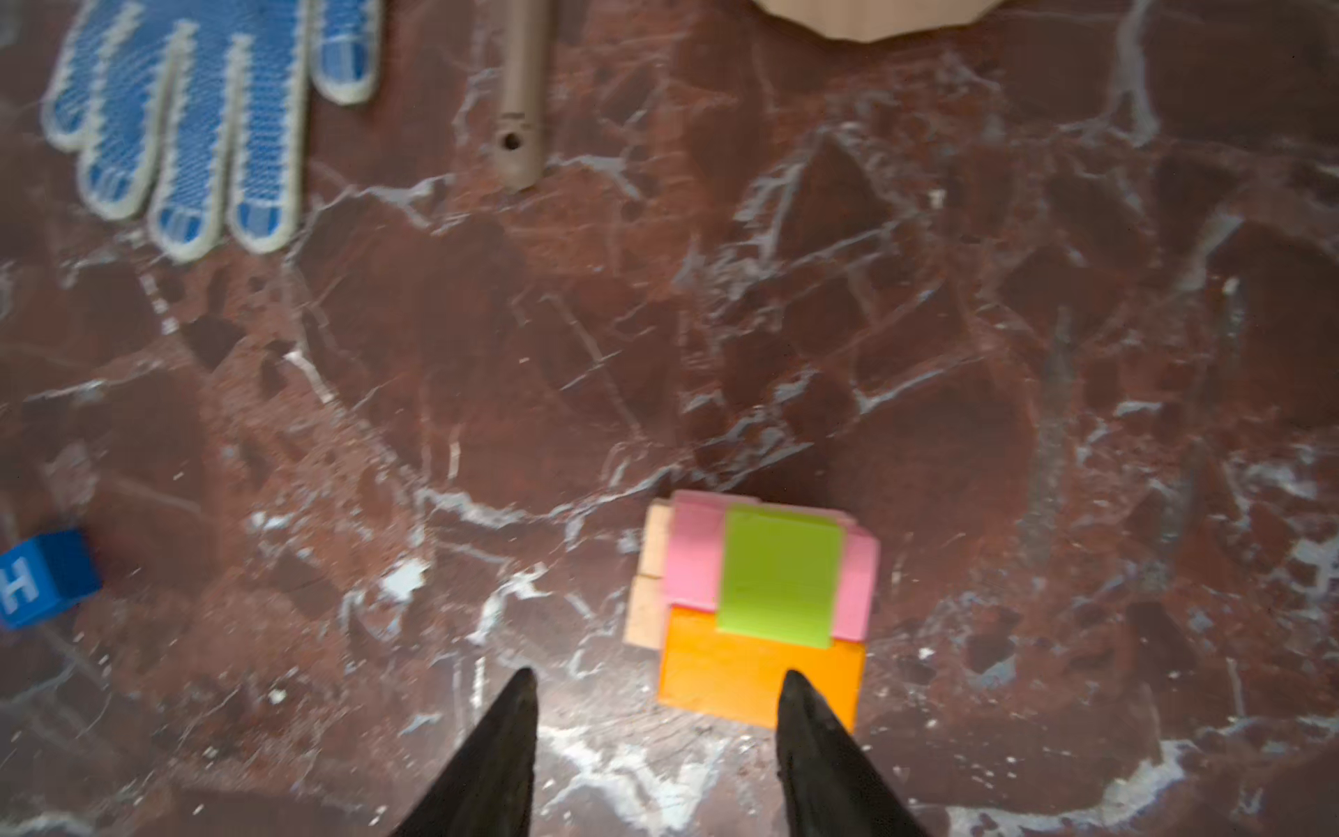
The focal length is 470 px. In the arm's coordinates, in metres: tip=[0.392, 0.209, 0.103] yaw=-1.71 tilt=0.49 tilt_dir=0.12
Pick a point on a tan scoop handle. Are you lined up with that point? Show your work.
Tan scoop handle: at (518, 141)
Going straight down, the gripper lands at: (669, 602)
Offset right in the picture ≈ -0.062 m
Offset up in the picture ≈ 0.154 m
Picture right, in the arm's axes = (cos(yaw), sin(yaw)) = (cos(-1.71), sin(-1.71)) = (-0.139, -0.990)
Picture up, in the arm's axes = (-sin(yaw), cos(yaw)) = (0.990, -0.139)
Move = offset right · picture right + offset up · picture up = -0.062 · (-0.139, -0.990) + 0.154 · (0.990, -0.139) = (0.161, 0.040) m
New position = tip + move = (0.392, 0.209) + (0.161, 0.040) = (0.553, 0.249) m
Distance to move = √(0.161² + 0.040²) = 0.166 m
Lined up (within 0.02 m)? 0.166 ≥ 0.02, so no
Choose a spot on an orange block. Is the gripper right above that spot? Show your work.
Orange block: at (722, 672)
Going straight down, the gripper lands at: (669, 602)
Offset right in the picture ≈ 0.016 m
Offset up in the picture ≈ -0.020 m
Picture right, in the arm's axes = (cos(yaw), sin(yaw)) = (cos(-1.71), sin(-1.71)) = (-0.139, -0.990)
Picture up, in the arm's axes = (-sin(yaw), cos(yaw)) = (0.990, -0.139)
Move = offset right · picture right + offset up · picture up = 0.016 · (-0.139, -0.990) + (-0.020) · (0.990, -0.139) = (-0.022, -0.013) m
New position = tip + move = (0.392, 0.209) + (-0.022, -0.013) = (0.370, 0.196) m
Distance to move = √((-0.022)² + (-0.013)²) = 0.026 m
Lined up (within 0.02 m)? 0.026 ≥ 0.02, so no
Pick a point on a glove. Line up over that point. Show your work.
Glove: at (174, 100)
Going straight down, the gripper lands at: (669, 602)
Offset right in the picture ≈ -0.212 m
Offset up in the picture ≈ 0.179 m
Picture right, in the arm's axes = (cos(yaw), sin(yaw)) = (cos(-1.71), sin(-1.71)) = (-0.139, -0.990)
Picture up, in the arm's axes = (-sin(yaw), cos(yaw)) = (0.990, -0.139)
Move = offset right · picture right + offset up · picture up = -0.212 · (-0.139, -0.990) + 0.179 · (0.990, -0.139) = (0.207, 0.185) m
New position = tip + move = (0.392, 0.209) + (0.207, 0.185) = (0.599, 0.394) m
Distance to move = √(0.207² + 0.185²) = 0.278 m
Lined up before the move (within 0.02 m)? 0.278 ≥ 0.02, so no
